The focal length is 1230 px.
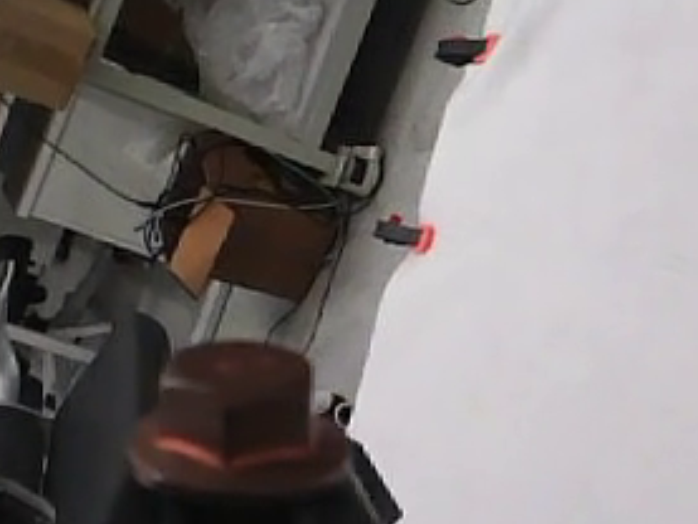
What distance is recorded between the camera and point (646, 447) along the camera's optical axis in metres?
0.551

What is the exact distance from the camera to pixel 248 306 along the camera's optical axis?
2977 millimetres

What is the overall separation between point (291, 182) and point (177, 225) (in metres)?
0.269

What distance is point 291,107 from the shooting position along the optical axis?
2633 millimetres

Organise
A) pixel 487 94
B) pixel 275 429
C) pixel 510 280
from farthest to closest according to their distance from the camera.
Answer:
1. pixel 487 94
2. pixel 510 280
3. pixel 275 429

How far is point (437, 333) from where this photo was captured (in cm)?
72.9

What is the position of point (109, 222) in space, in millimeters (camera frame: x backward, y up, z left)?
(-2836, 89, 552)

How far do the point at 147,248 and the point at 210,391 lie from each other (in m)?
2.745

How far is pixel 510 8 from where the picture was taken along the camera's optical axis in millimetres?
777

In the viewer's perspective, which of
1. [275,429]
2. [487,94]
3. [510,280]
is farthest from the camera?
[487,94]

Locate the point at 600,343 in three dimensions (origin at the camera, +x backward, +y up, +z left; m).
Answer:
(-0.599, -0.037, -0.116)

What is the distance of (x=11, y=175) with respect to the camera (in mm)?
2991

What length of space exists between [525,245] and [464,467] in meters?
0.121

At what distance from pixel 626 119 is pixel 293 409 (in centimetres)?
55.7

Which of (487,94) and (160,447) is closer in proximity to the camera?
(160,447)

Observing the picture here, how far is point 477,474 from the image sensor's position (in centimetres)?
65.0

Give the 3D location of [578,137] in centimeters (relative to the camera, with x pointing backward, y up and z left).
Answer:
(-67.0, 6.6, -12.0)

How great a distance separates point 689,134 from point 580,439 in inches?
5.87

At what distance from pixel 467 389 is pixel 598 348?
0.104 metres

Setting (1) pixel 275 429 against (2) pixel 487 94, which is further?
(2) pixel 487 94

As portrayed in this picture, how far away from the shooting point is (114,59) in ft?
9.045

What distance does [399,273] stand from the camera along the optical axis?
0.794 m
